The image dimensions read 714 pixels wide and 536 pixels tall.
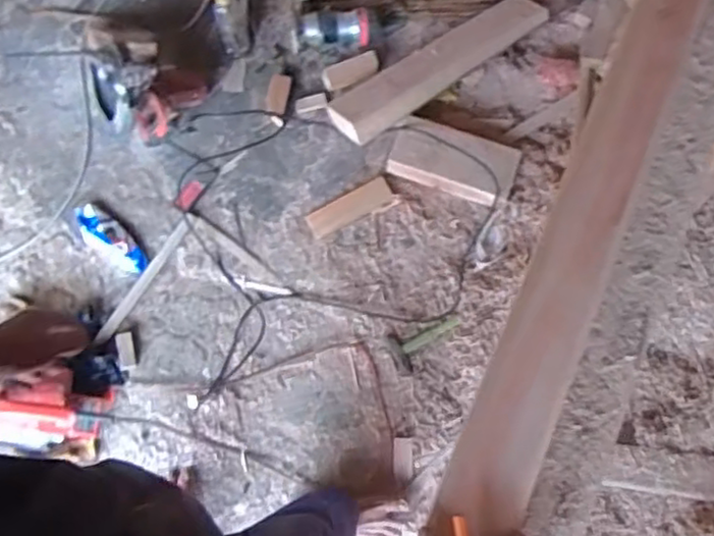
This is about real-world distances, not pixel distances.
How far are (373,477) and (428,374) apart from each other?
229 mm

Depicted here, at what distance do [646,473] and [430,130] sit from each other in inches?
31.03

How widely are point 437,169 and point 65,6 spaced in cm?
95.8

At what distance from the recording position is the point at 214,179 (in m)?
1.515

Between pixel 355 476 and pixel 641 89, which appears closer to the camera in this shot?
pixel 641 89

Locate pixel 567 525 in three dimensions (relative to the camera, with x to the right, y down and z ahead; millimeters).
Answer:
(207, 252, 685)

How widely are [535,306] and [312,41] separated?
1086 millimetres

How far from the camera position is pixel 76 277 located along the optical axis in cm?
145.6

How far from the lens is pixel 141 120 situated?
4.997ft

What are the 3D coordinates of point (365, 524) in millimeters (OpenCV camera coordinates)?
(15, 466, 1272)

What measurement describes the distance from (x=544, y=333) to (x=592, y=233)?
0.394ft

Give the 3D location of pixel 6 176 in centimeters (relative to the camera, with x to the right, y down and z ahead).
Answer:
(-75.9, -19.8, 151.4)

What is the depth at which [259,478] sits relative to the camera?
135.9cm

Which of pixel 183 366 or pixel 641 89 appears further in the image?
pixel 183 366

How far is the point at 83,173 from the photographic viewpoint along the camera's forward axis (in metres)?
1.524

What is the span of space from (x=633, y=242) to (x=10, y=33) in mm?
1483

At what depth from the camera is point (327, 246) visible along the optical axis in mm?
1488

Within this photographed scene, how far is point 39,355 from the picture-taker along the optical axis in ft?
2.327

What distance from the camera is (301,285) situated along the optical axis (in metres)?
1.460

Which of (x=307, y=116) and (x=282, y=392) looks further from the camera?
(x=307, y=116)

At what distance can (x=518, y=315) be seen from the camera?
724 millimetres

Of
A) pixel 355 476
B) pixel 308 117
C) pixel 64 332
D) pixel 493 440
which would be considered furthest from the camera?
pixel 308 117

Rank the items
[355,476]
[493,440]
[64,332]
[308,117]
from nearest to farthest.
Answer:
[493,440]
[64,332]
[355,476]
[308,117]
